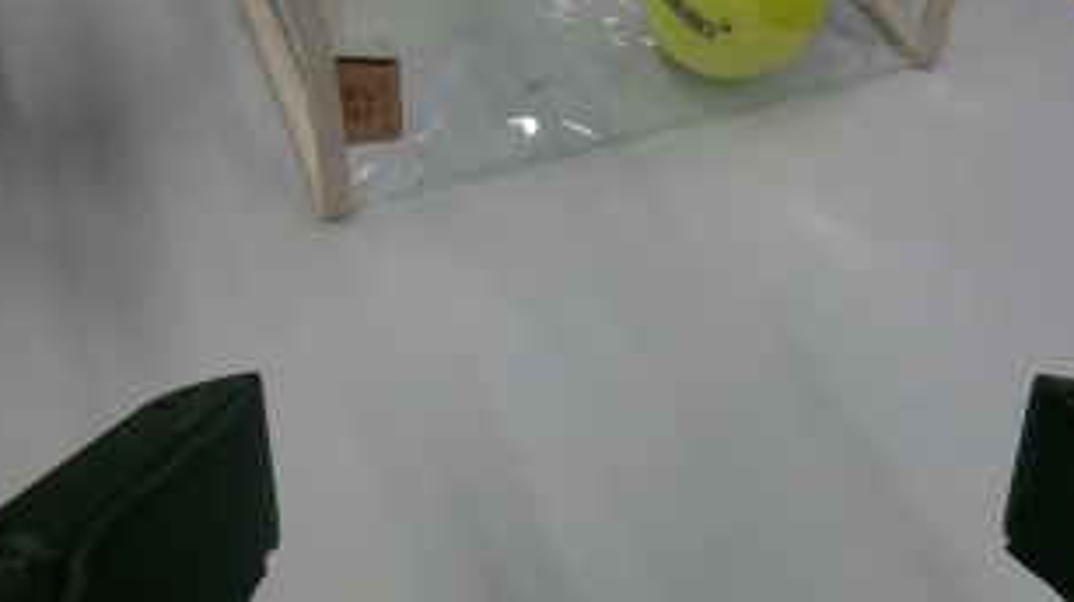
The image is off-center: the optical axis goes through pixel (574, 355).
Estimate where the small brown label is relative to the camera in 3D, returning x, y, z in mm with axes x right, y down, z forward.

(-59, -73, 217)

